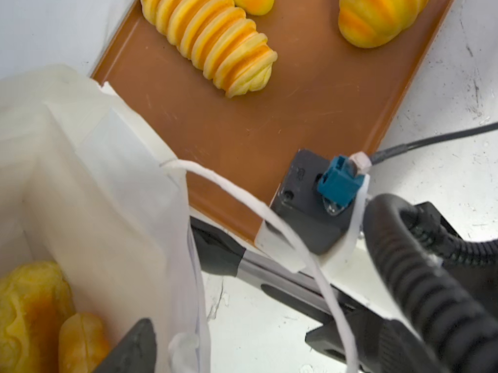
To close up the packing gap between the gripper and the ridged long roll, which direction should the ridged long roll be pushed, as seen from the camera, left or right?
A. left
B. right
B
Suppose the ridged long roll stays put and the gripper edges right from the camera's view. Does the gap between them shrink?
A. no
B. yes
A
